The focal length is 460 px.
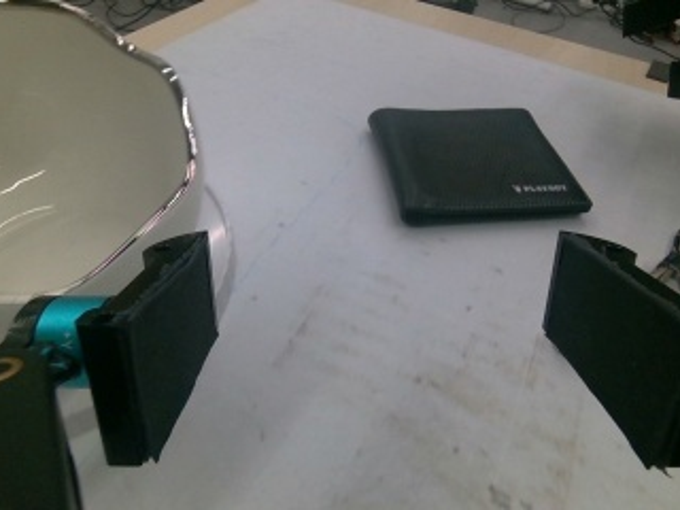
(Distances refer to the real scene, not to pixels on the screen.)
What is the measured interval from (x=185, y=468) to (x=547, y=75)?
404mm

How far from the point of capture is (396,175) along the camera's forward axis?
10.46 inches

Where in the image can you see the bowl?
(7, 160)

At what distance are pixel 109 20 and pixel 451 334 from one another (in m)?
2.130

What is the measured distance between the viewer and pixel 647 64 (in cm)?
47.3

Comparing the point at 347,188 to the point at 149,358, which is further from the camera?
the point at 347,188

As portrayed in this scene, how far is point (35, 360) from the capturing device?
0.066 m

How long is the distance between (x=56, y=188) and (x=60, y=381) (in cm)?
18.3

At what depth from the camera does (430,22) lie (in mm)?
471

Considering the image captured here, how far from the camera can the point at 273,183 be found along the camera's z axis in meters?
0.274

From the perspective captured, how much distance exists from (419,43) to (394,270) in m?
0.280

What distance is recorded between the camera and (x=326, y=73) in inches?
14.60

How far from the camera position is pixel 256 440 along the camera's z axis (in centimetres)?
17.3

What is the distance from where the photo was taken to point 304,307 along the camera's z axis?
0.216 m

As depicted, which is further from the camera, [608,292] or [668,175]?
[668,175]

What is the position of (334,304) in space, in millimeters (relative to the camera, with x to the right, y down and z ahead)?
(-3, 24, 218)

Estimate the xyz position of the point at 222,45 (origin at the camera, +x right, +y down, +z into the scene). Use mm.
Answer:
(-101, -179, 392)

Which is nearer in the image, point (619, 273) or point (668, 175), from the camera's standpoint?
point (619, 273)
